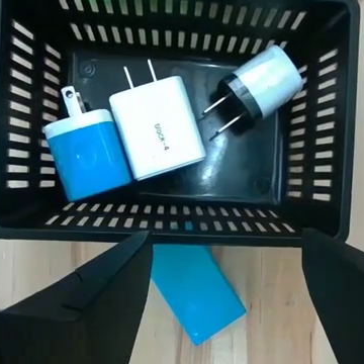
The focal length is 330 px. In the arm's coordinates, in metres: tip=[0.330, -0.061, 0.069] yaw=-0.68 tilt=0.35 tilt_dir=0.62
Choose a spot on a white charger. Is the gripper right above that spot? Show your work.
White charger: pixel (158, 131)
Spot straight below the gripper: (215, 228)
Error right in the image ≈ -0.025 m
Error up in the image ≈ 0.044 m
Image right, in the arm's axes = (cos(yaw), sin(yaw)) = (cos(-0.68), sin(-0.68)) = (0.778, -0.629)
Image up, in the arm's axes = (-sin(yaw), cos(yaw)) = (0.629, 0.778)
Move = error right * image right + error up * image up = -0.025 * (0.778, -0.629) + 0.044 * (0.629, 0.778) = (0.008, 0.050) m
Target = tip + move = (0.330, -0.061) + (0.008, 0.050) = (0.338, -0.011) m
Distance to move = sqrt(0.008^2 + 0.050^2) = 0.051 m
Lined up (within 0.02 m)? 0.051 >= 0.02, so no
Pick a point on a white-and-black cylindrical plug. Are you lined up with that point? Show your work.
White-and-black cylindrical plug: pixel (262, 86)
Spot straight below the gripper: (215, 228)
Error right in the image ≈ 0.026 m
Error up in the image ≈ 0.066 m
Image right, in the arm's axes = (cos(yaw), sin(yaw)) = (cos(-0.68), sin(-0.68)) = (0.778, -0.629)
Image up, in the arm's axes = (-sin(yaw), cos(yaw)) = (0.629, 0.778)
Move = error right * image right + error up * image up = 0.026 * (0.778, -0.629) + 0.066 * (0.629, 0.778) = (0.062, 0.035) m
Target = tip + move = (0.330, -0.061) + (0.062, 0.035) = (0.392, -0.026) m
Distance to move = sqrt(0.062^2 + 0.035^2) = 0.071 m
Lined up (within 0.02 m)? 0.071 >= 0.02, so no
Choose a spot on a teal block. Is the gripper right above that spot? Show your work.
Teal block: pixel (195, 293)
Spot straight below the gripper: (215, 228)
Error right in the image ≈ -0.006 m
Error up in the image ≈ -0.041 m
Image right, in the arm's axes = (cos(yaw), sin(yaw)) = (cos(-0.68), sin(-0.68)) = (0.778, -0.629)
Image up, in the arm's axes = (-sin(yaw), cos(yaw)) = (0.629, 0.778)
Move = error right * image right + error up * image up = -0.006 * (0.778, -0.629) + (-0.041) * (0.629, 0.778) = (-0.030, -0.028) m
Target = tip + move = (0.330, -0.061) + (-0.030, -0.028) = (0.300, -0.089) m
Distance to move = sqrt((-0.030)^2 + (-0.028)^2) = 0.041 m
Lined up (within 0.02 m)? 0.041 >= 0.02, so no
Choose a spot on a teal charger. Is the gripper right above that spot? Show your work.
Teal charger: pixel (88, 160)
Spot straight below the gripper: (215, 228)
Error right in the image ≈ -0.057 m
Error up in the image ≈ 0.030 m
Image right, in the arm's axes = (cos(yaw), sin(yaw)) = (cos(-0.68), sin(-0.68)) = (0.778, -0.629)
Image up, in the arm's axes = (-sin(yaw), cos(yaw)) = (0.629, 0.778)
Move = error right * image right + error up * image up = -0.057 * (0.778, -0.629) + 0.030 * (0.629, 0.778) = (-0.025, 0.059) m
Target = tip + move = (0.330, -0.061) + (-0.025, 0.059) = (0.305, -0.002) m
Distance to move = sqrt((-0.025)^2 + 0.059^2) = 0.064 m
Lined up (within 0.02 m)? 0.064 >= 0.02, so no
